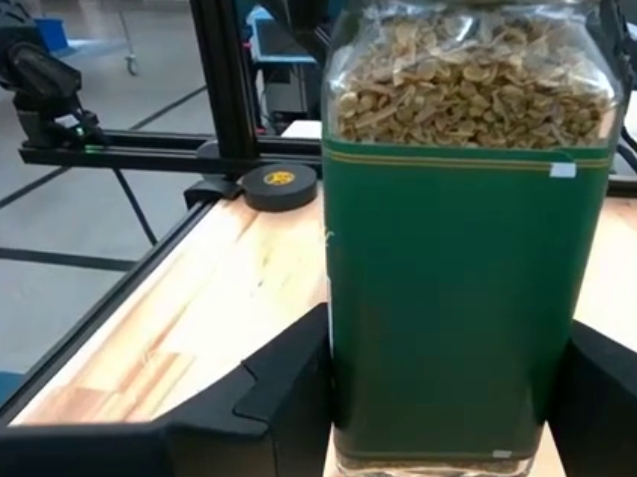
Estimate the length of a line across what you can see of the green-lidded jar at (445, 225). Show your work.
True size ~ 4.1 cm
Edge pixels: (327, 225), (594, 225)
Size in pixels = 594 - 327 = 267 px
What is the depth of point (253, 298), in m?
0.376
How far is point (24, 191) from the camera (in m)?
2.453
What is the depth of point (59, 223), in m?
2.194
